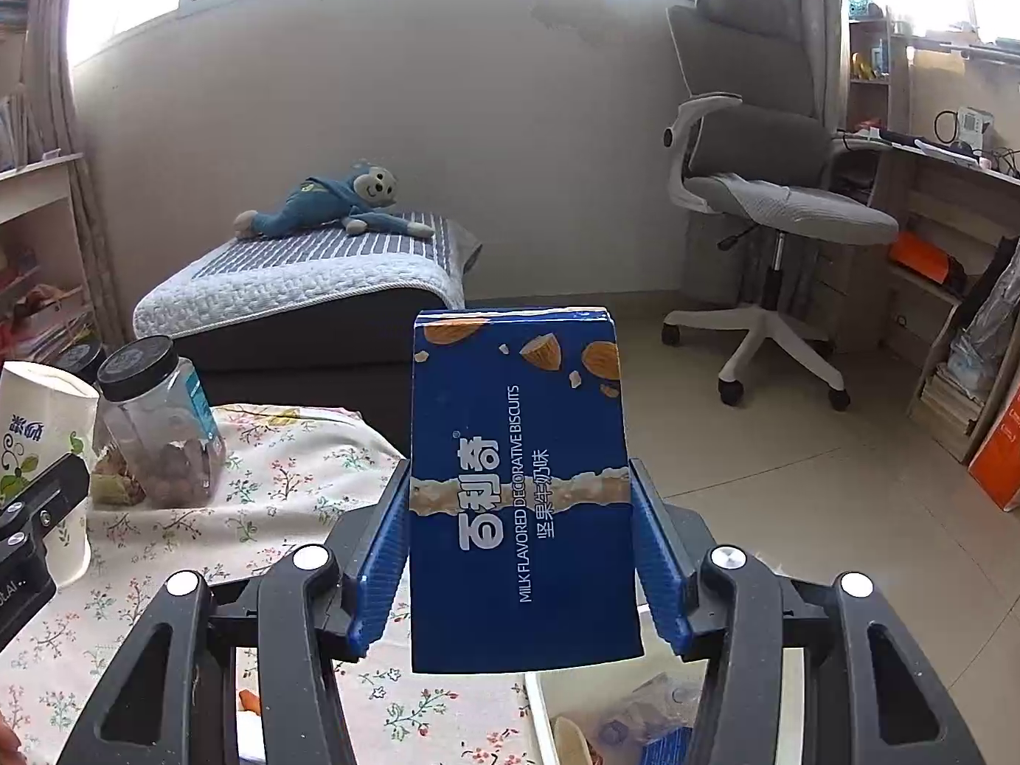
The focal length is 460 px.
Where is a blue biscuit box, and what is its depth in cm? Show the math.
Position in the image: (521, 504)
Edge pixels: (410, 494), (632, 487)
Span in the image = √((632 - 410)² + (494 - 487)²) = 222 px
True span ≈ 5.3 cm
Depth = focal length · true span / span in the image = 460 · 5.3 / 222 = 11.0 cm
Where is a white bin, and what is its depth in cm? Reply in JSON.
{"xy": [545, 726], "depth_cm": 21.4}
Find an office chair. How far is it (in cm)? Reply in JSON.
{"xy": [770, 218], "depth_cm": 77.1}
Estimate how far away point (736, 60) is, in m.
0.951
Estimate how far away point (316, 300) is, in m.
0.585
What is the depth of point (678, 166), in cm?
107.8
